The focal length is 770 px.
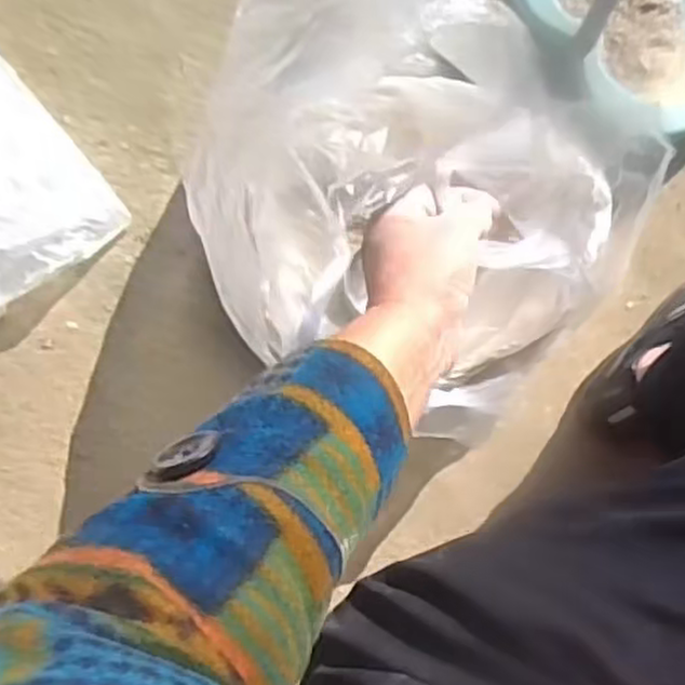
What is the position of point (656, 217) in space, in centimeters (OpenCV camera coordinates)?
(33.6, -13.0, 82.0)

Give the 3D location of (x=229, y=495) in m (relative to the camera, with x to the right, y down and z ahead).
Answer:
(-0.042, 0.062, 0.310)

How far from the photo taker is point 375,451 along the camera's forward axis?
1.193 ft

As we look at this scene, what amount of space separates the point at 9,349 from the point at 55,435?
96 mm

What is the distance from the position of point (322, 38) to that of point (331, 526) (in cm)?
37.5

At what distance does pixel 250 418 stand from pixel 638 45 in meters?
0.690

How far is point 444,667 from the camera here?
35.3 cm

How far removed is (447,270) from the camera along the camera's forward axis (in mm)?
415

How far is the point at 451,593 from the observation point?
0.392 m

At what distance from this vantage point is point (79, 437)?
33.48 inches

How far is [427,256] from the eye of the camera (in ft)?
1.341

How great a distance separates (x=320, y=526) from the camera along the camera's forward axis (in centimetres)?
32.7

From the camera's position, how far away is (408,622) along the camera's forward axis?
39.0 centimetres

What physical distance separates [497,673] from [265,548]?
0.131m

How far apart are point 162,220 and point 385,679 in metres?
0.621

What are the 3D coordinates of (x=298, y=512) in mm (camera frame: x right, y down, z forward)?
(-17, 72, 321)

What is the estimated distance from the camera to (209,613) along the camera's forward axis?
28.4cm
